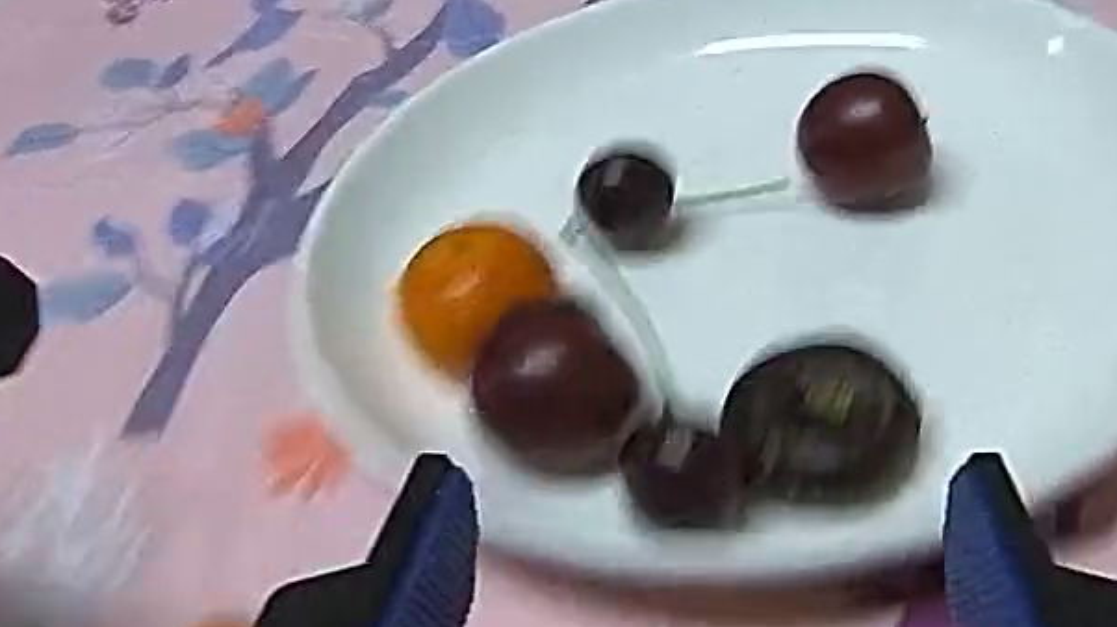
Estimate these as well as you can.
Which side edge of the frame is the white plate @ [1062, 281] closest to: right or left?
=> right
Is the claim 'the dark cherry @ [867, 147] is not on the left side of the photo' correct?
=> yes
